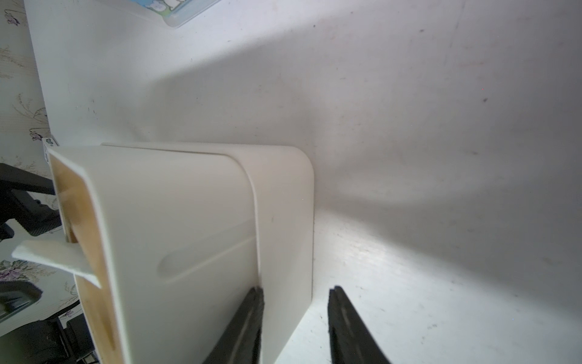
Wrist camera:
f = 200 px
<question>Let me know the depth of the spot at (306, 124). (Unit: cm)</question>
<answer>About 13.3 centimetres.</answer>
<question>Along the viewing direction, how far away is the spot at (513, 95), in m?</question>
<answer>About 0.085 metres.</answer>
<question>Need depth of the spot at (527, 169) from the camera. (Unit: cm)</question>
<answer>About 8.6 centimetres.</answer>
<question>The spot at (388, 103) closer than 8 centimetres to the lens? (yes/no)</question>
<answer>No.</answer>
